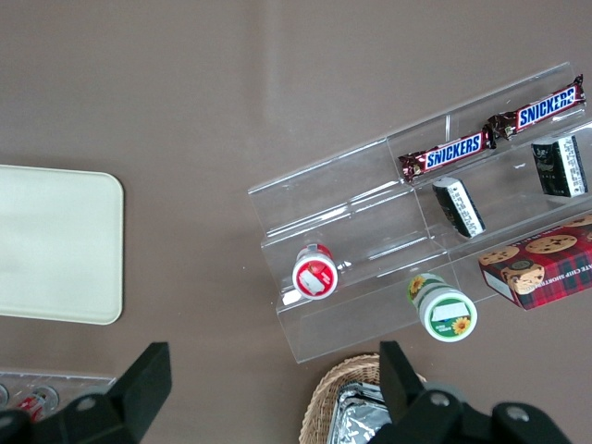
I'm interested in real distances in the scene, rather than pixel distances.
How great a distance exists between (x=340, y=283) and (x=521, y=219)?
0.939ft

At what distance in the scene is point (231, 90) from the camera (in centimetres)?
56.0

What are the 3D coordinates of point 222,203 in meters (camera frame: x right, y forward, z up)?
(-0.126, 0.585, 0.026)

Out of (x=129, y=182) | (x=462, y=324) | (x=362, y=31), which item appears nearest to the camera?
(x=462, y=324)

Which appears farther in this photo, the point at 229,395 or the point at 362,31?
the point at 229,395

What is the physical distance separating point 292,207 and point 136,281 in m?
0.289

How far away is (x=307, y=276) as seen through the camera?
1.305 ft

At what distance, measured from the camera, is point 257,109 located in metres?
0.563

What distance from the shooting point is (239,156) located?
0.574 m

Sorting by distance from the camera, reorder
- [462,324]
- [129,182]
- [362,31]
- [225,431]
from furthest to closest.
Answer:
[225,431]
[129,182]
[362,31]
[462,324]

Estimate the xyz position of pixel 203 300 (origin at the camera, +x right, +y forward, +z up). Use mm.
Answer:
(-162, 610, -135)

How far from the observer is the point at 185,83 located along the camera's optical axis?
1.843 ft

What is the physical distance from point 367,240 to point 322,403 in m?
0.280

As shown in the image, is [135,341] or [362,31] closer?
[362,31]

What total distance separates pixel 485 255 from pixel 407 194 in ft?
0.527

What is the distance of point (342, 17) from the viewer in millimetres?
537

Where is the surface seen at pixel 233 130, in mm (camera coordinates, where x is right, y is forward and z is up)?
(-106, 569, 137)

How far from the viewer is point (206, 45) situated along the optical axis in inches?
21.69

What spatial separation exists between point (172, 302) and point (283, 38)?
454mm

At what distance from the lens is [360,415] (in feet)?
1.797

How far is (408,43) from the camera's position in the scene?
540mm

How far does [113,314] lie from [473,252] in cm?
56.8

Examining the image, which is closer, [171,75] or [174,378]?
[171,75]
